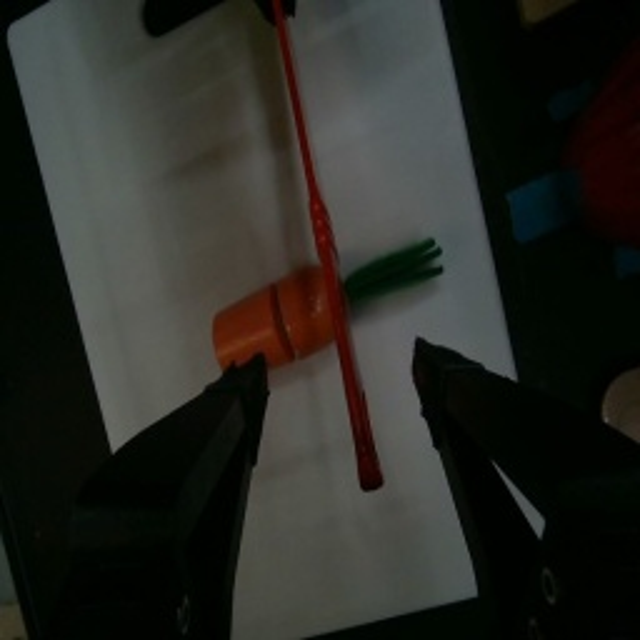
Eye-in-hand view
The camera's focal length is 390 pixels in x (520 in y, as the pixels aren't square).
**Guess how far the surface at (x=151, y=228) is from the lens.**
The depth is 264 millimeters.

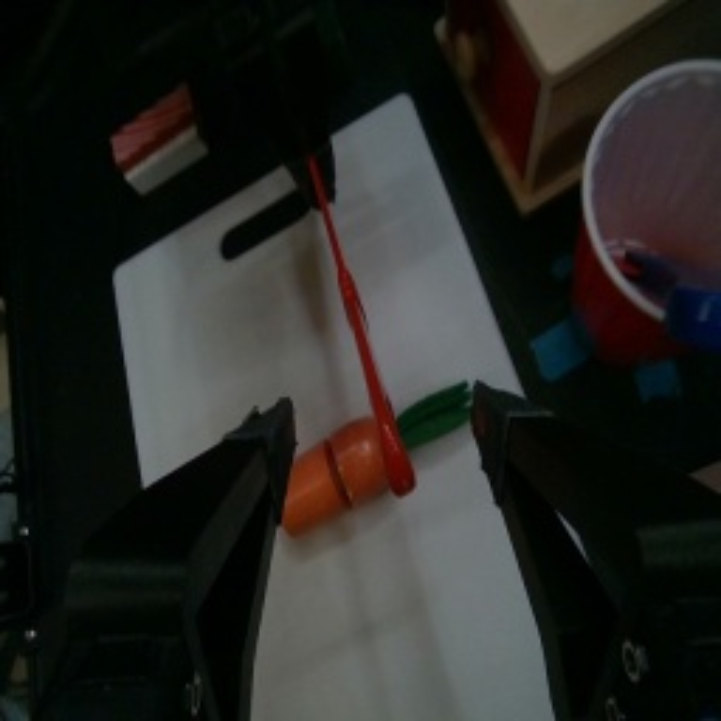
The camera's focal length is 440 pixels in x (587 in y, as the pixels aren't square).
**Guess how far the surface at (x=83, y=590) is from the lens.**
The depth is 71 millimeters.

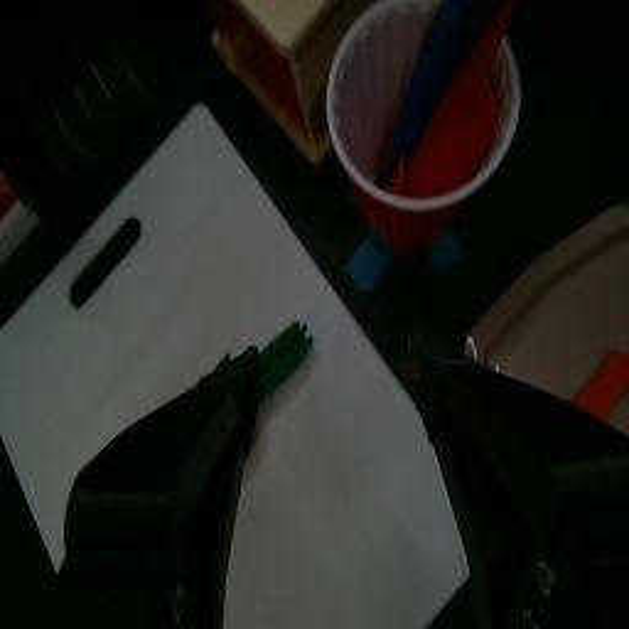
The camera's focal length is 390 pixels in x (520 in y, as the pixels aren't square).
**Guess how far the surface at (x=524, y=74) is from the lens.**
The depth is 316 millimeters.

